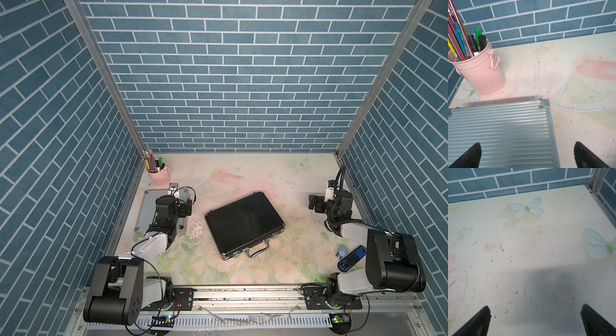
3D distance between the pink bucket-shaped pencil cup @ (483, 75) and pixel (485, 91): 1.9 inches.
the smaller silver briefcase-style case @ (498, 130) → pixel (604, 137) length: 7.8 inches.
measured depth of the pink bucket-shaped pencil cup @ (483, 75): 8.5 inches.
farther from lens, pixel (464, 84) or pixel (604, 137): Pixel (464, 84).
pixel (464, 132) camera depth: 6.4 inches.
